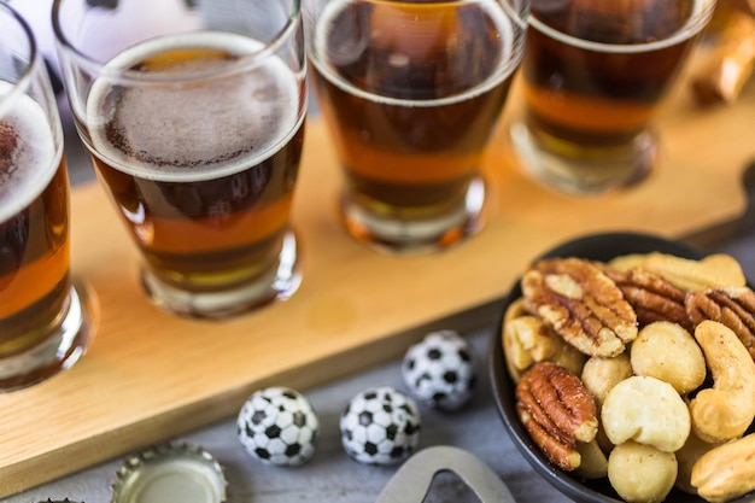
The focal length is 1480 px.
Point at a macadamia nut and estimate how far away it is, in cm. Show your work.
Location: (645, 414)
Edges: (603, 402), (690, 427)
Span in the image = sqrt((690 - 603)^2 + (427 - 402)^2) = 91 px
True span ≈ 2.0 cm
Distance = focal length * true span / span in the image = 1480 * 2.0 / 91 = 32.5 cm
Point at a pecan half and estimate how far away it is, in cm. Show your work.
Location: (580, 305)
Edges: (531, 268), (631, 340)
Span in the image = sqrt((631 - 531)^2 + (340 - 268)^2) = 123 px
True span ≈ 3.0 cm
Distance = focal length * true span / span in the image = 1480 * 3.0 / 123 = 36.1 cm
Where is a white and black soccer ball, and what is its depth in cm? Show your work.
Location: (440, 370)
Edges: (434, 332), (446, 410)
Span in the image = sqrt((446 - 434)^2 + (410 - 332)^2) = 79 px
True span ≈ 2.0 cm
Distance = focal length * true span / span in the image = 1480 * 2.0 / 79 = 37.5 cm
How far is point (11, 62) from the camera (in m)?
0.340
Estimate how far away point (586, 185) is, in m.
0.427
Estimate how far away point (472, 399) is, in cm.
38.5
